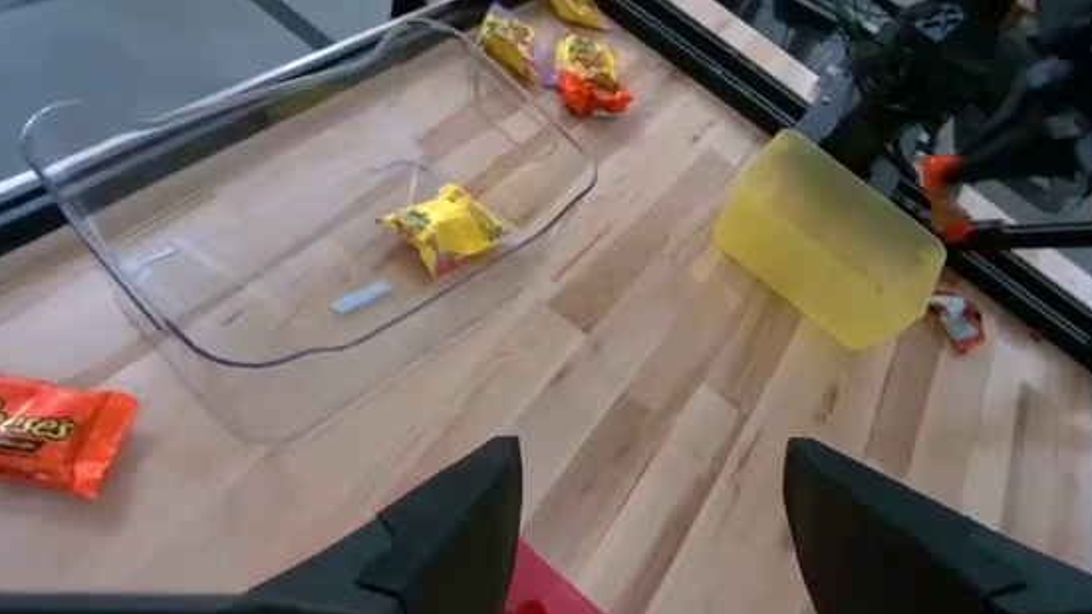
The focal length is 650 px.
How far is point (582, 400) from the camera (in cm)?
43.9
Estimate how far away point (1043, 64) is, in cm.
40.0
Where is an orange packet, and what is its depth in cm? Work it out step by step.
Pixel: (42, 432)
Edges: (35, 482), (50, 381)
Apparent span = sqrt((50 - 35)**2 + (482 - 381)**2) = 102 px
Actual span ~ 5.1 cm
Distance = focal length * actual span / apparent span = 650 * 5.1 / 102 = 32.5 cm
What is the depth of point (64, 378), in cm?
33.1
